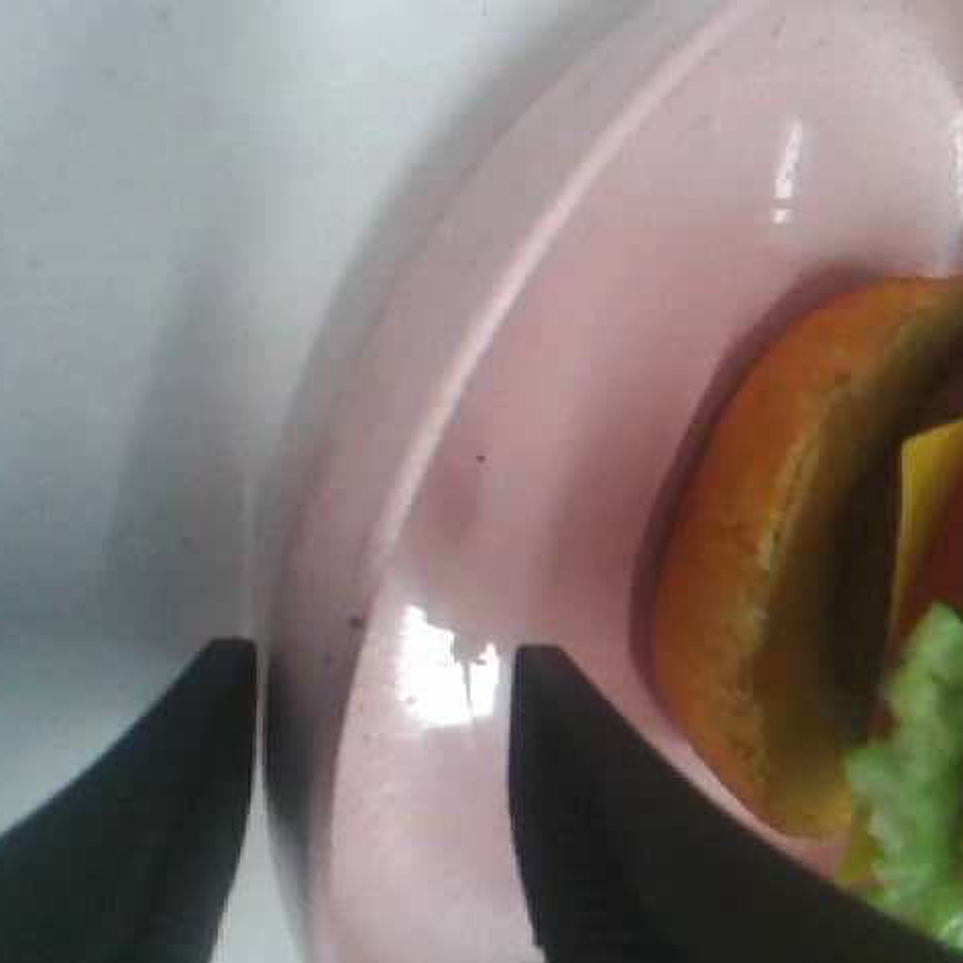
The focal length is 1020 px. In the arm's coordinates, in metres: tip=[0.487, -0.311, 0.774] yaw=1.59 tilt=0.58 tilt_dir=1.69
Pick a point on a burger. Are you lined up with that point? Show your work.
Burger: pixel (821, 591)
Going straight down, the gripper lands at: (317, 648)
Error right in the picture ≈ 0.076 m
Error up in the picture ≈ -0.001 m
Picture right, in the arm's axes = (cos(yaw), sin(yaw)) = (cos(1.59), sin(1.59)) = (-0.019, 1.000)
Picture up, in the arm's axes = (-sin(yaw), cos(yaw)) = (-1.000, -0.019)
Move = error right × picture right + error up × picture up = 0.076 × (-0.019, 1.000) + (-0.001) × (-1.000, -0.019) = (0.000, 0.076) m
Goal = tip + move = (0.487, -0.311) + (0.000, 0.076) = (0.487, -0.235) m
Distance to move = √(0.000² + 0.076²) = 0.076 m
Lined up (within 0.02 m)? 0.076 ≥ 0.02, so no
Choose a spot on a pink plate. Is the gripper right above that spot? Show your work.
Pink plate: pixel (556, 406)
Going straight down, the gripper lands at: (317, 648)
Error right in the picture ≈ 0.038 m
Error up in the picture ≈ 0.029 m
Picture right, in the arm's axes = (cos(yaw), sin(yaw)) = (cos(1.59), sin(1.59)) = (-0.019, 1.000)
Picture up, in the arm's axes = (-sin(yaw), cos(yaw)) = (-1.000, -0.019)
Move = error right × picture right + error up × picture up = 0.038 × (-0.019, 1.000) + 0.029 × (-1.000, -0.019) = (-0.030, 0.037) m
Goal = tip + move = (0.487, -0.311) + (-0.030, 0.037) = (0.457, -0.274) m
Distance to move = √((-0.030)² + 0.037²) = 0.048 m
Lined up (within 0.02 m)? 0.048 ≥ 0.02, so no
